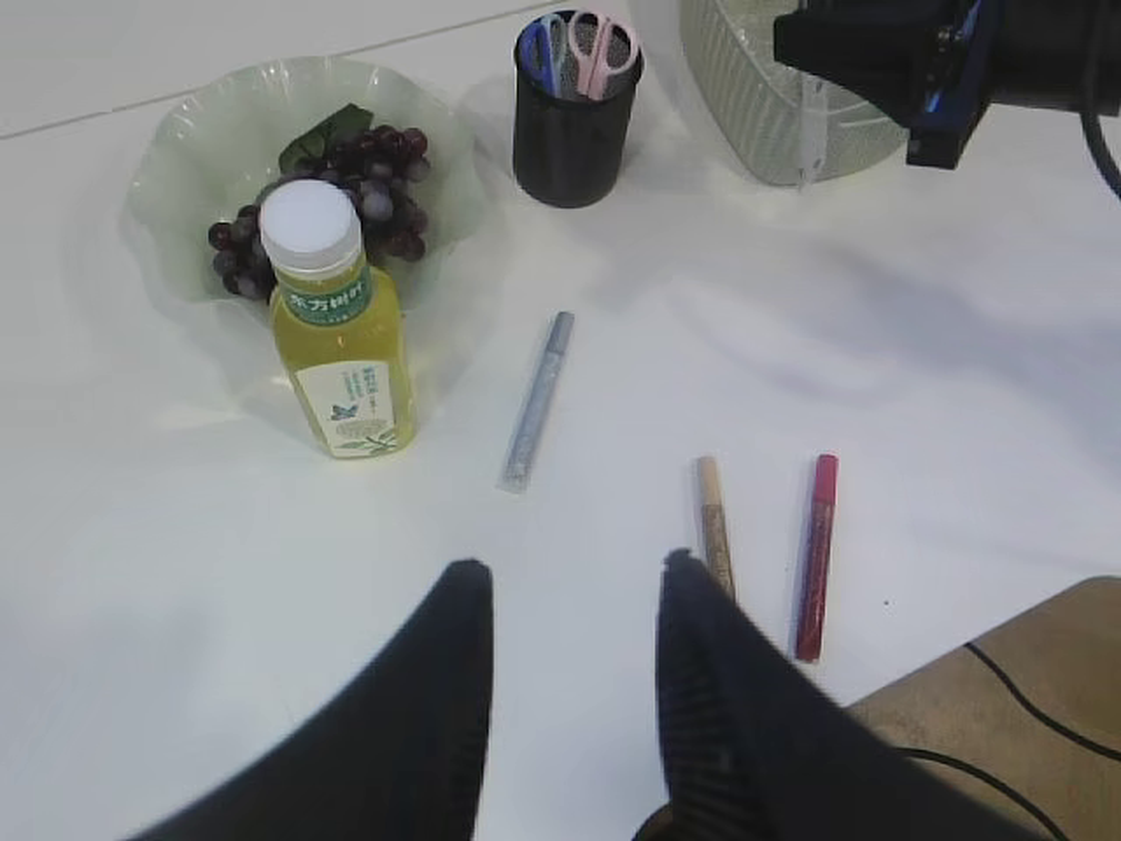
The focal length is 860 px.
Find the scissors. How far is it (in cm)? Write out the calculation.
Pixel: (598, 70)
Edge pixels: (573, 55), (636, 55)
Size in the image = 636 - 573 = 63 px
Real size ≈ 4.2 cm
Distance = focal length × real size / size in the image = 860 × 4.2 / 63 = 57.3 cm
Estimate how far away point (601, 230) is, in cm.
62.0
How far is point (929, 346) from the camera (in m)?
0.600
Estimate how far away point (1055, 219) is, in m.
0.660
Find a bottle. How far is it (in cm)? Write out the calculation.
Pixel: (337, 310)
Edge pixels: (272, 326), (400, 310)
Size in the image = √((400 - 272)² + (326 - 310)²) = 129 px
Real size ≈ 6.1 cm
Distance = focal length × real size / size in the image = 860 × 6.1 / 129 = 40.7 cm
